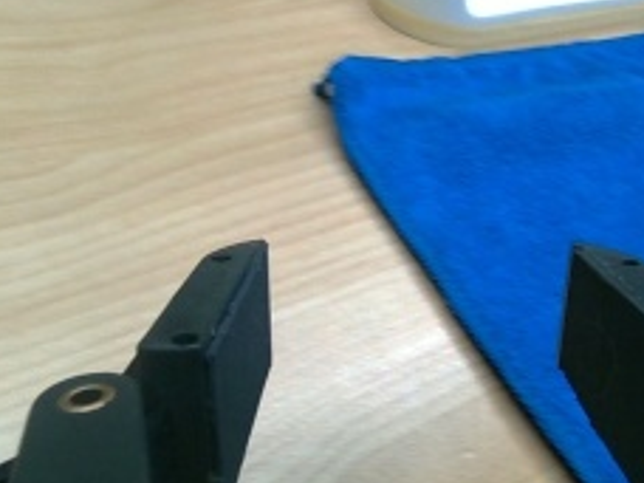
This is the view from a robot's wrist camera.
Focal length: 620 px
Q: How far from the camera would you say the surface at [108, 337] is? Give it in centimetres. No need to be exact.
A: approx. 15 centimetres
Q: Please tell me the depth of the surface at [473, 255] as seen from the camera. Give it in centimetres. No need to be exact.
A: approx. 19 centimetres
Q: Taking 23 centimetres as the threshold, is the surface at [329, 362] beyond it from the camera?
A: no
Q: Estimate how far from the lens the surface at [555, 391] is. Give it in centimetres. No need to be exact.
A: approx. 16 centimetres
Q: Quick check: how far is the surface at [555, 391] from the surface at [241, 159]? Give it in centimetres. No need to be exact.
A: approx. 12 centimetres
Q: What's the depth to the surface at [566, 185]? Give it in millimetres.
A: approx. 213 millimetres
